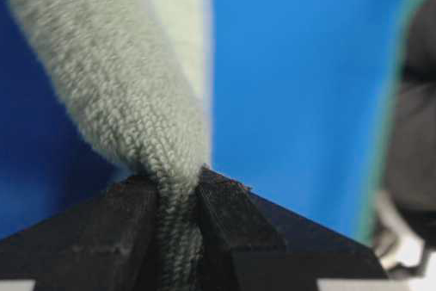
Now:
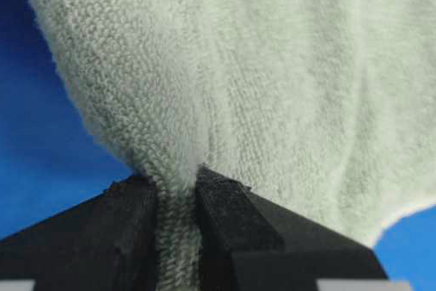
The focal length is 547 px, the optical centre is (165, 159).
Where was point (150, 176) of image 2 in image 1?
moved
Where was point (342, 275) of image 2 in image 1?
on the gripper
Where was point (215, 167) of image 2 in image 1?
moved
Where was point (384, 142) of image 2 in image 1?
hidden
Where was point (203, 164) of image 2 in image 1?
moved
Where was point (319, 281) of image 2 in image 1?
on the gripper
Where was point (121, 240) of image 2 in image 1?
on the gripper
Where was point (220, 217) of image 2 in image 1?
on the gripper
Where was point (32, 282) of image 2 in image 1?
on the gripper
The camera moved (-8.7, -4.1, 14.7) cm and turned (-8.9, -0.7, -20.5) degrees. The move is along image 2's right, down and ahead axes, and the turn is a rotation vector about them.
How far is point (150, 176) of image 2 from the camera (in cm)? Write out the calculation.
Same point in image 1: it moved, so can't triangulate
Depth ≈ 13.0 cm
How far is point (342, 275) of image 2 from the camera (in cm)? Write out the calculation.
Same point in image 1: it moves with the camera, so can't triangulate
Depth ≈ 8.0 cm
